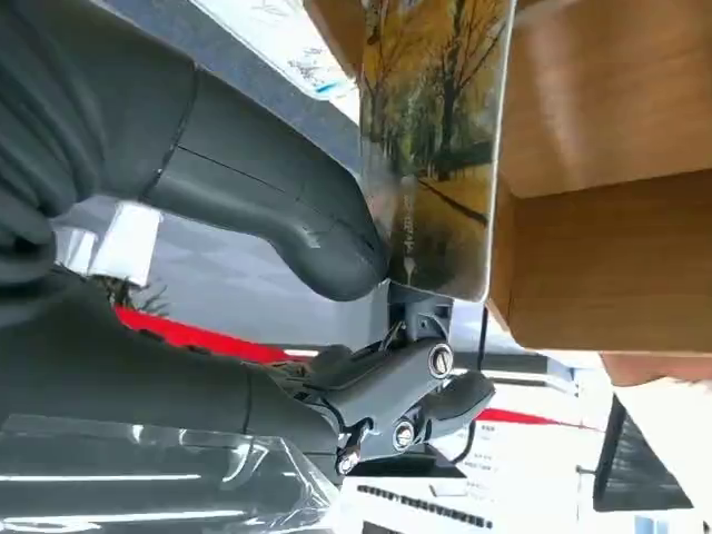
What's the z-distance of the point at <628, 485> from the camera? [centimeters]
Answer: About 70.1 cm
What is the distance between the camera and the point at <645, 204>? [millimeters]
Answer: About 173 mm
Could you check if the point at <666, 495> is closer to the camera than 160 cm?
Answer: Yes
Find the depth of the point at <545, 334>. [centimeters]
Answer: About 17.6 cm
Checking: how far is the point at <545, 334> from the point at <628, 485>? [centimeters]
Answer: About 70.0 cm
